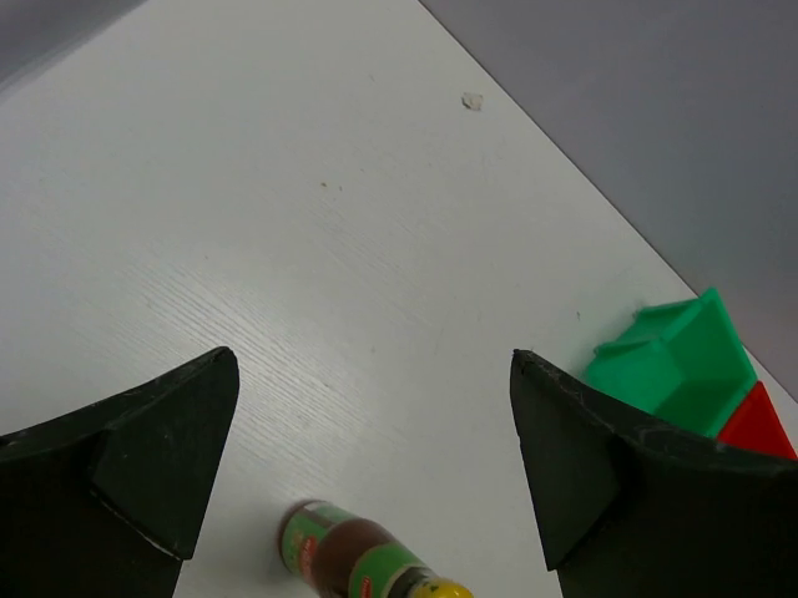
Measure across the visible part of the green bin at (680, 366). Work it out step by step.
Actual size ≈ 14.4 cm
Edges: (629, 328), (754, 383)
Size in pixels = √((754 - 629)² + (383 - 328)²) = 137 px
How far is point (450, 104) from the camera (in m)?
0.523
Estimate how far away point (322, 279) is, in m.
0.413
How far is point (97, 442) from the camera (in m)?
0.080
